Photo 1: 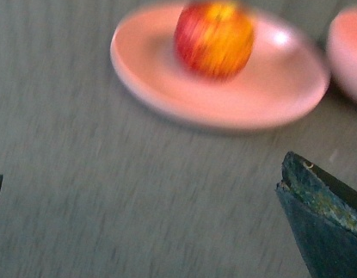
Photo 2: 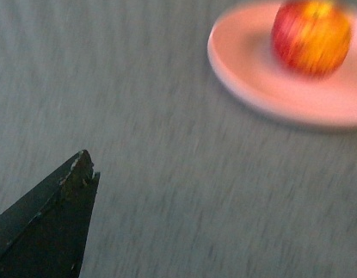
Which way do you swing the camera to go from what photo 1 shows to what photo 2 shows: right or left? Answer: left
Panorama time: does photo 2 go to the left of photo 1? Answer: yes
